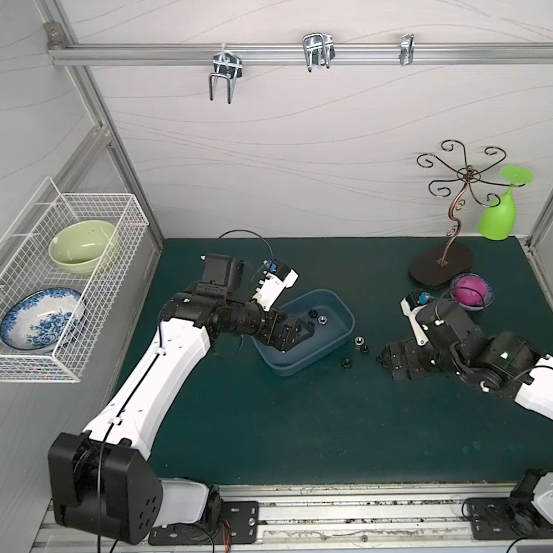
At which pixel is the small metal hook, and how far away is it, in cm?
(406, 54), 79.2 cm
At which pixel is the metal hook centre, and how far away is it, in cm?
(320, 53), 76.9 cm
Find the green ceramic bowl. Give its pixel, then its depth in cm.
(78, 247), 72.9 cm
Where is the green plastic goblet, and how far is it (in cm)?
(496, 223), 97.3 cm
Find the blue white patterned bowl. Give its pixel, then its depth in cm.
(41, 320), 65.3 cm
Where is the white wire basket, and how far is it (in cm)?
(38, 307), 64.8 cm
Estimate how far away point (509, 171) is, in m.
0.932
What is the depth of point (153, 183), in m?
1.099
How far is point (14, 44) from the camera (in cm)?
69.2
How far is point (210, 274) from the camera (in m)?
0.629
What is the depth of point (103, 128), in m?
0.931
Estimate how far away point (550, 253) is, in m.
1.212
